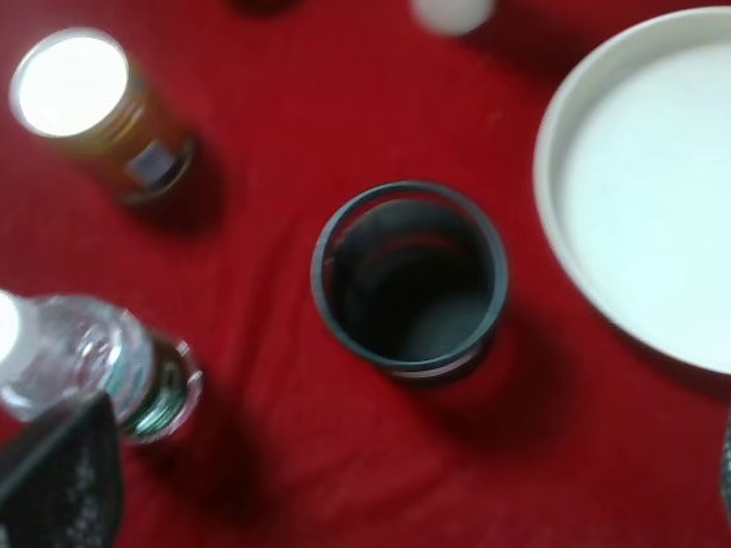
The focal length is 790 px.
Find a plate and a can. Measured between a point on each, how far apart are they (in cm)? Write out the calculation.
Plate: pixel (671, 151), depth ~ 46.5 cm
Can: pixel (78, 93), depth ~ 40.5 cm
Gap across the image ~ 32.2 cm
Depth gap = 46.5 - 40.5 = 6.0 cm
Straight-line distance = sqrt(gap across the image**2 + depth gap**2) = sqrt(32.2**2 + 6.0**2) = 32.8 cm
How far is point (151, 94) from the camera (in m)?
0.431
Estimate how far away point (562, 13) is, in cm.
50.4
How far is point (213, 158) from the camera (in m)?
0.487
